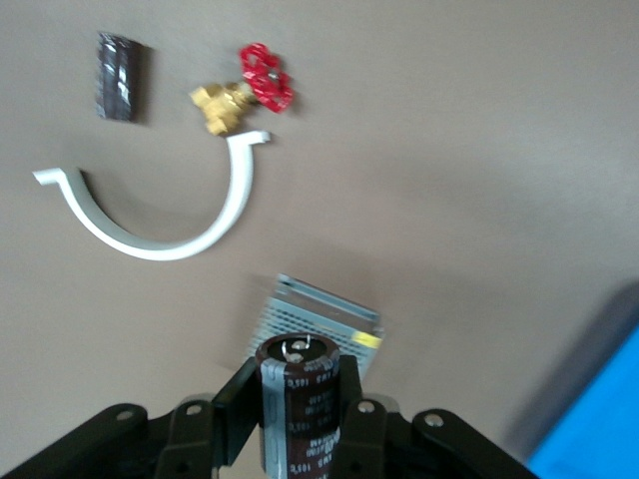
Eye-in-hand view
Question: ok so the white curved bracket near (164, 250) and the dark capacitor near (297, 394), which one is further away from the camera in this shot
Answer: That would be the white curved bracket.

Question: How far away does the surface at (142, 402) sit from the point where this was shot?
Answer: I'd say 41.4 centimetres.

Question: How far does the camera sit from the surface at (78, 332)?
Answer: Its depth is about 39.2 centimetres.

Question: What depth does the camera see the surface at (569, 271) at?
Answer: I'd estimate 33.9 centimetres.

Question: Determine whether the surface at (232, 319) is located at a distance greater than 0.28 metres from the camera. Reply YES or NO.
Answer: YES.

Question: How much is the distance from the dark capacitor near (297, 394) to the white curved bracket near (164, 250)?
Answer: Just about 25.3 centimetres.

